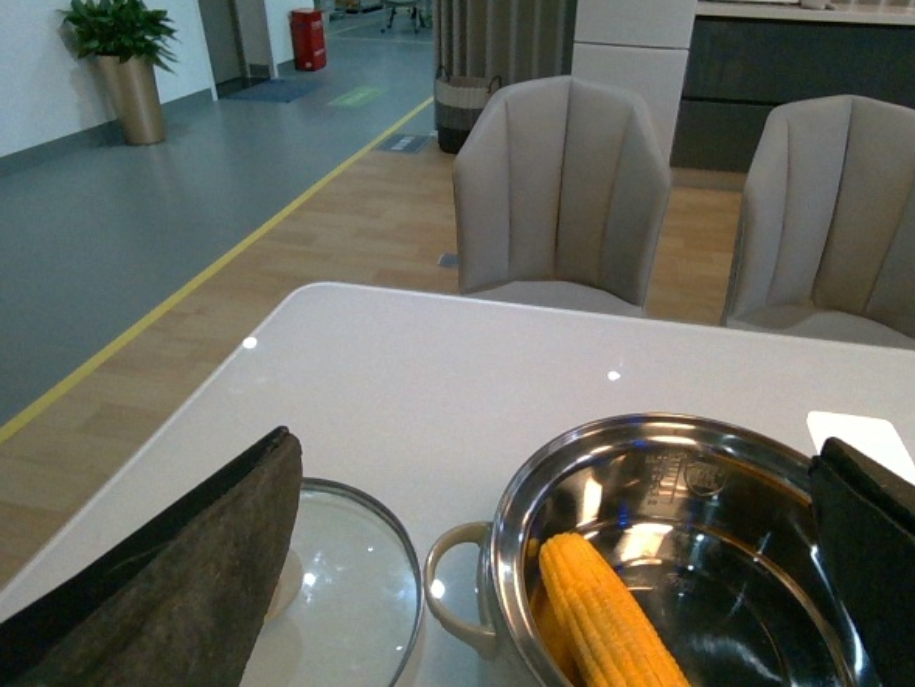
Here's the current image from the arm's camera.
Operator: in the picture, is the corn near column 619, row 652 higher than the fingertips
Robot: No.
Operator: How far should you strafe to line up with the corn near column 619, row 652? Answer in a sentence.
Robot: Lining my fingers up with the corn near column 619, row 652 takes a sideways move of 51 mm to the right.
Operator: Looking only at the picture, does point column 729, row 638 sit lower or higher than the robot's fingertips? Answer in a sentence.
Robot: In the picture, point column 729, row 638 appears lower than the robot's fingertips.
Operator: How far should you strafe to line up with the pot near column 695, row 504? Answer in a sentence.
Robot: Lining my fingers up with the pot near column 695, row 504 takes a sideways move of 130 mm to the right.
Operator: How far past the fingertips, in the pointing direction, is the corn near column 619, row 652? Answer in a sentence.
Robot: Projected onto the approach axis, the distance from the fingertips to the corn near column 619, row 652 comes to 102 mm.
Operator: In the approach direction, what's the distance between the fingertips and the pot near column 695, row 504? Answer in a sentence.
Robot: Moving straight along its axis, the tool tip reaches the level of the pot near column 695, row 504 after 231 mm.
